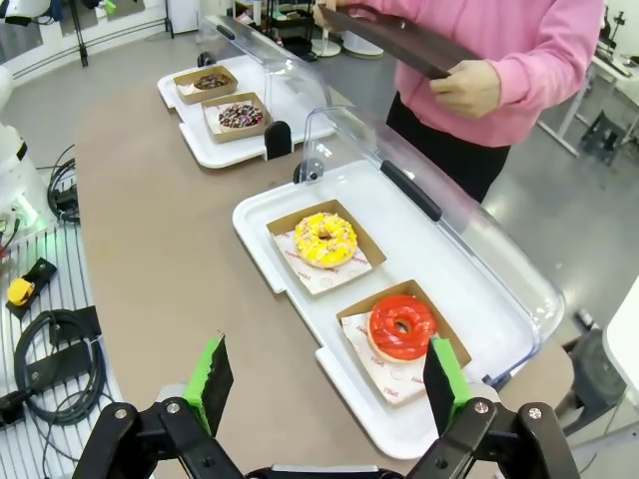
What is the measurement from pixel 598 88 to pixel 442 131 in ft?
14.345

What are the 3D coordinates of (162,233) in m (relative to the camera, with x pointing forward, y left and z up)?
(0.563, 0.263, 0.024)

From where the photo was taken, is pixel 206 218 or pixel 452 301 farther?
pixel 206 218

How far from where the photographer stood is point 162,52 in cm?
295.3

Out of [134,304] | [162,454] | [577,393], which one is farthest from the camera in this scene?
[577,393]

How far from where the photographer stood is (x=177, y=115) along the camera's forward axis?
0.777 metres

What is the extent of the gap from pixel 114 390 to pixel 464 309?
597 mm

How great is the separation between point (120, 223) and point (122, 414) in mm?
573

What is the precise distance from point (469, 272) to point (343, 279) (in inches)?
8.34

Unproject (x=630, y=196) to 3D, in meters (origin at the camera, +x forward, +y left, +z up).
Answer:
(2.303, -2.718, 0.451)

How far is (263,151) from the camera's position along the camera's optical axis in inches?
26.29

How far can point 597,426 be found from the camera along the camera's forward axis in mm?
1185

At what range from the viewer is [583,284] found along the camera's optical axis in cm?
169.3

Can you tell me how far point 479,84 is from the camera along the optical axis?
427 millimetres

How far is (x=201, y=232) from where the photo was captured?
56.9 centimetres

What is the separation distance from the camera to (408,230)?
0.595m

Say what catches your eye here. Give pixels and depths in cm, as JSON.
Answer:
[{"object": "yellow donut", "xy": [324, 240], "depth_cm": 55.4}]

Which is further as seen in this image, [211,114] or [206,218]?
[211,114]
